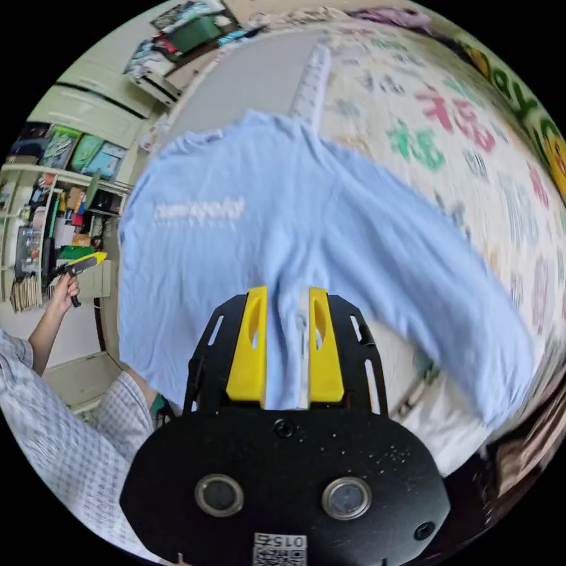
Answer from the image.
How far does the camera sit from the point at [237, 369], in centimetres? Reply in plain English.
The picture puts the point at [237, 369] at a depth of 6.6 centimeters.
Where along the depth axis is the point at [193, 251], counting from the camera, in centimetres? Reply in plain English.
As far as I can tell, the point at [193, 251] is 35.4 centimeters from the camera.
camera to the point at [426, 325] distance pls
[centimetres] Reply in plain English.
From the lens, the point at [426, 325] is about 23.4 centimeters away.
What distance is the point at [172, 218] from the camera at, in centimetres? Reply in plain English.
In camera coordinates, the point at [172, 218] has a depth of 38.1 centimeters.
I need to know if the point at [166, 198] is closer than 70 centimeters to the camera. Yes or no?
yes
